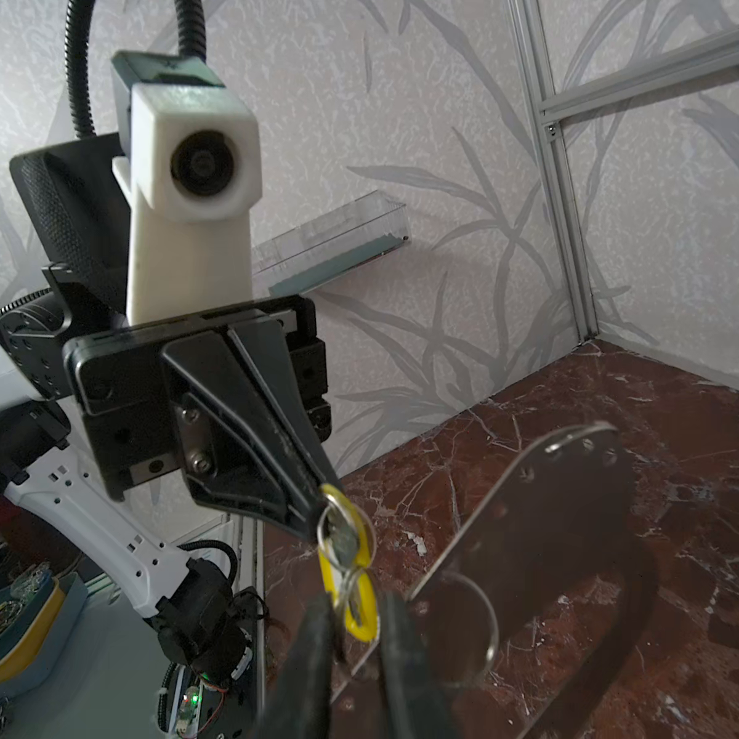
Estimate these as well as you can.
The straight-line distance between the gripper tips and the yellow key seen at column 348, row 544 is 1.9 cm.
